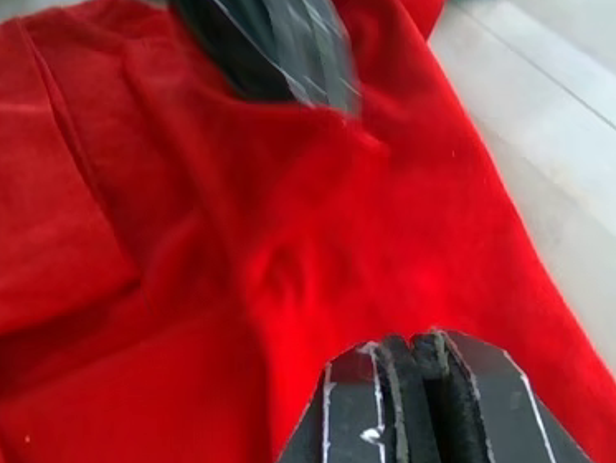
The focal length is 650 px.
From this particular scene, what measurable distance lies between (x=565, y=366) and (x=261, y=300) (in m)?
0.073

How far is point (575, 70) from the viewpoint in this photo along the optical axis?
22.5 cm

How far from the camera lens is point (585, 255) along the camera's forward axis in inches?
6.81

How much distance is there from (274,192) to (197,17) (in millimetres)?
48

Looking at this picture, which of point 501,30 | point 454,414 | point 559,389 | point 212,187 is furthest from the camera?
point 501,30

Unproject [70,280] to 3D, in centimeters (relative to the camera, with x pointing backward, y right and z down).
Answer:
(-16.7, -6.0, 1.3)

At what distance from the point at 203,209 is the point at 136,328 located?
0.039m

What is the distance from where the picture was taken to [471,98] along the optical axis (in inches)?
8.55

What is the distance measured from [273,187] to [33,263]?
6.5cm

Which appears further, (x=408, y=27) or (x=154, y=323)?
(x=408, y=27)

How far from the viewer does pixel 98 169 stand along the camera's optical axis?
0.198 metres

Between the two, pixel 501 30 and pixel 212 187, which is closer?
pixel 212 187

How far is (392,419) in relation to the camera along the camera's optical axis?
6.9cm

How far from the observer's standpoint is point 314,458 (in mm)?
65

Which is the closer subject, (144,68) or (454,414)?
(454,414)

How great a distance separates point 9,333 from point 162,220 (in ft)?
0.160

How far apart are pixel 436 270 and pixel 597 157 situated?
7.4cm

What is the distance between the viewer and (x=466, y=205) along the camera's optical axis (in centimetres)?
17.5

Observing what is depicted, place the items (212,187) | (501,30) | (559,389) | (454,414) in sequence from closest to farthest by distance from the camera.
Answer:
(454,414) → (559,389) → (212,187) → (501,30)

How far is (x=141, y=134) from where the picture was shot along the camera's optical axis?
0.207m

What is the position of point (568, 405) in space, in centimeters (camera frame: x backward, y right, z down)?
(-13.6, 5.7, 3.8)

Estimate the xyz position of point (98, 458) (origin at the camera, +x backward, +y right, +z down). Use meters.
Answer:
(-0.138, -0.045, 0.049)

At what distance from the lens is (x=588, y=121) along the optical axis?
209mm
